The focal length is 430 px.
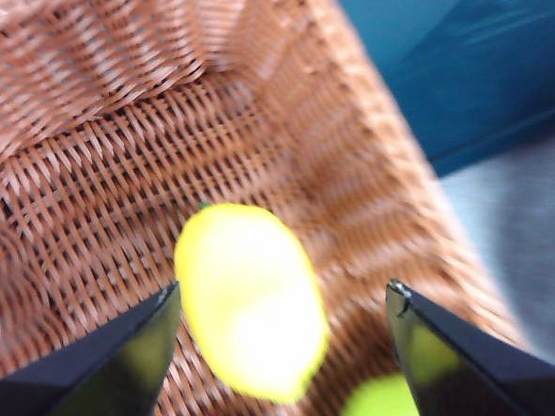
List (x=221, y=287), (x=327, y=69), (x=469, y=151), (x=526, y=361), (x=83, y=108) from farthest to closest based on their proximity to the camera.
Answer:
(x=469, y=151), (x=83, y=108), (x=327, y=69), (x=221, y=287), (x=526, y=361)

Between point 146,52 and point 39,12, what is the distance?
46 mm

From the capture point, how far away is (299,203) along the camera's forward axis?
0.711ft

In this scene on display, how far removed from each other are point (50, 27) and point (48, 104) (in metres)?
0.04

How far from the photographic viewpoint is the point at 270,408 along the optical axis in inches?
8.09

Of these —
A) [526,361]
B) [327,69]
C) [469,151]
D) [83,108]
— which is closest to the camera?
[526,361]

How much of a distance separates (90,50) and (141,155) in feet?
0.17

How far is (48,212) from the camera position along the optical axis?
7.85 inches

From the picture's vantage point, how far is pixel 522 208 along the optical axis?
241 millimetres

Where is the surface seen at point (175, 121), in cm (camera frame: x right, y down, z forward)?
(-5.1, -4.4, 21.6)

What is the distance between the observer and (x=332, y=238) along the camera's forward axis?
215 millimetres

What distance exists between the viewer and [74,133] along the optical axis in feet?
0.68

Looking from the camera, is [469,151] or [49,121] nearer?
[49,121]

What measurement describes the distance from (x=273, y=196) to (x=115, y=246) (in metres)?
0.08

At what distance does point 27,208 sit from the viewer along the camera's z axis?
0.648 feet

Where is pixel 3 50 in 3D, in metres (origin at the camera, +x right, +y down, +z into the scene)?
(-0.105, -0.060, 0.165)

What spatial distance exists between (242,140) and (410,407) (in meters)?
0.17

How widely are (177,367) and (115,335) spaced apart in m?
0.01

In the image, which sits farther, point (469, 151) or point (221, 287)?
point (469, 151)

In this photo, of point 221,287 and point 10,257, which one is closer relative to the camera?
point 221,287

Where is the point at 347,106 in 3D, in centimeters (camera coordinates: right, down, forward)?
(3.0, -4.3, 18.0)

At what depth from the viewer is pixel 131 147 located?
0.690 ft

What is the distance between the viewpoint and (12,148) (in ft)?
0.65
